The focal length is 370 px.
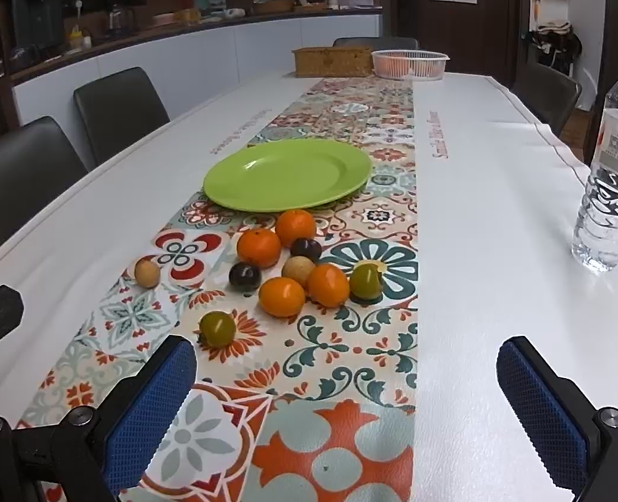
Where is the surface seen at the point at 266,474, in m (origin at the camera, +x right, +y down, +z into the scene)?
(-0.027, 0.129, 0.182)

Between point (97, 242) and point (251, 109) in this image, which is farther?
point (251, 109)

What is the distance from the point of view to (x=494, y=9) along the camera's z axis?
6.020 ft

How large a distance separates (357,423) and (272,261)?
0.548ft

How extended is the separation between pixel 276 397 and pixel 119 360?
134 millimetres

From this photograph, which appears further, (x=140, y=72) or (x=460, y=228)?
(x=140, y=72)

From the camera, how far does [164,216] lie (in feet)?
1.438

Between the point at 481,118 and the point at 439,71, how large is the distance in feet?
1.510

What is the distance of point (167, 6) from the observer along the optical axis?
1832 mm

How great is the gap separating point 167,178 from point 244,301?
1.073ft

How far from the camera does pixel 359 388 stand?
8.89 inches

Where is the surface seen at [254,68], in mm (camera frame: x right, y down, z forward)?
(-358, -1120, 2060)

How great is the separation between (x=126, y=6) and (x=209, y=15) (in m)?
0.705

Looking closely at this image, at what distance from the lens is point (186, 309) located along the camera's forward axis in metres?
0.300

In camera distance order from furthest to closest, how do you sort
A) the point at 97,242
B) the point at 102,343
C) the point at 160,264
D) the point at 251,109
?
1. the point at 251,109
2. the point at 97,242
3. the point at 160,264
4. the point at 102,343

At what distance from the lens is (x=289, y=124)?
0.693 m

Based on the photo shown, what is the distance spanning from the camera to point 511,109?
74.3 centimetres

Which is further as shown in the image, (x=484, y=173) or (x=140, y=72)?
(x=140, y=72)

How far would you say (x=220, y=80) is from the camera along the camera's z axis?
187.8cm

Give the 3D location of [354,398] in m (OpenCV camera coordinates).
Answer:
(0.027, 0.095, 0.220)

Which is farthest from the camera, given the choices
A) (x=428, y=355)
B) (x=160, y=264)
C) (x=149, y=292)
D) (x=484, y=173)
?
(x=484, y=173)

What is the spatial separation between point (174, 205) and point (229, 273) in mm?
199

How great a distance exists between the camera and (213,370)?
0.248m
